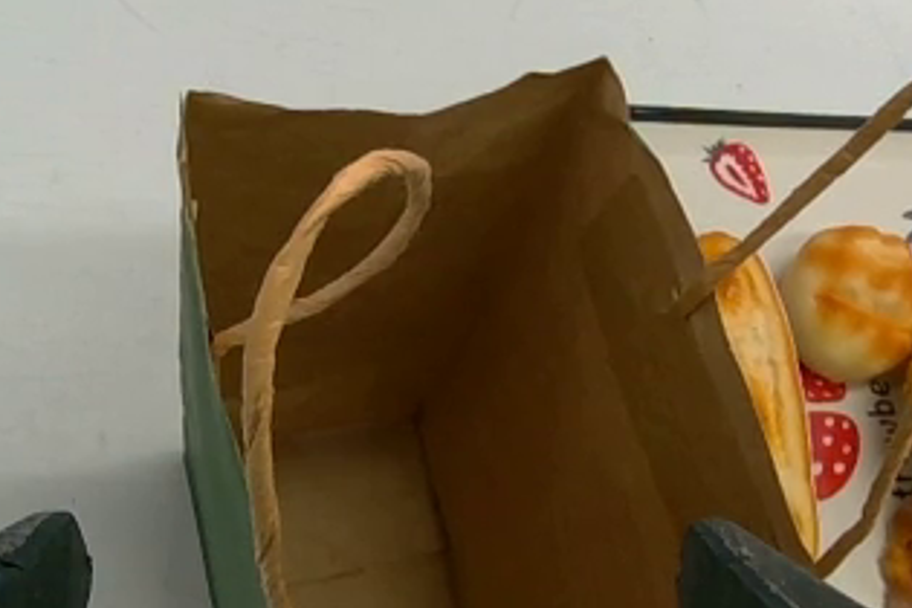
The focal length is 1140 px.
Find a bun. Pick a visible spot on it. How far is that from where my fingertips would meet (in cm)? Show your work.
Where the fingertips would meet: at (377, 545), depth: about 14.9 cm
Bun: at (855, 290), depth: about 55.6 cm
Ahead = object depth - fingertip depth = 55.6 - 14.9 = 40.7 cm
Right of the fingertips: about 22.0 cm
Down from the fingertips: about -7.8 cm
Straight-line distance = sqrt(ahead^2 + right^2 + down^2) = sqrt(40.7^2 + 22.0^2 + (-7.8)^2) = 46.9 cm
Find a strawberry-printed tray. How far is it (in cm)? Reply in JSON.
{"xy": [733, 160], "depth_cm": 62.5}
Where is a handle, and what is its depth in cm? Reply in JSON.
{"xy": [276, 305], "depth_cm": 15.4}
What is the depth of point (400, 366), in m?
0.458
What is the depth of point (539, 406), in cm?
37.2
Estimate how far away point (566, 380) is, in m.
0.348
